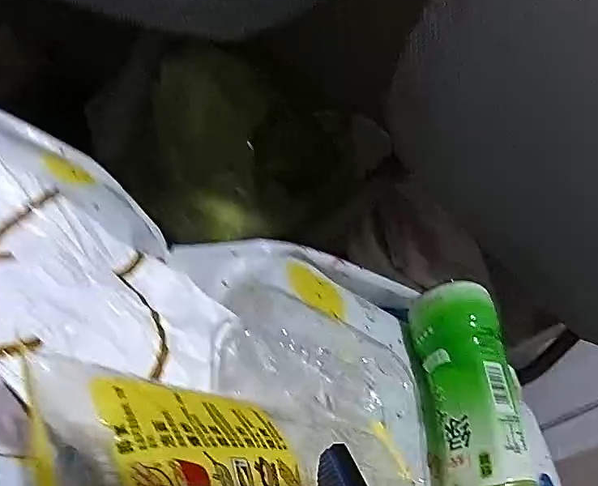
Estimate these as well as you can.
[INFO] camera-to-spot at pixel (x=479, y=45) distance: 25 centimeters
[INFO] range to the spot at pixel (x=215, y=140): 50 centimeters
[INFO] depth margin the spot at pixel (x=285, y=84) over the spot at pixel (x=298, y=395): 41 centimeters
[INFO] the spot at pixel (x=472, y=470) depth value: 26 centimeters
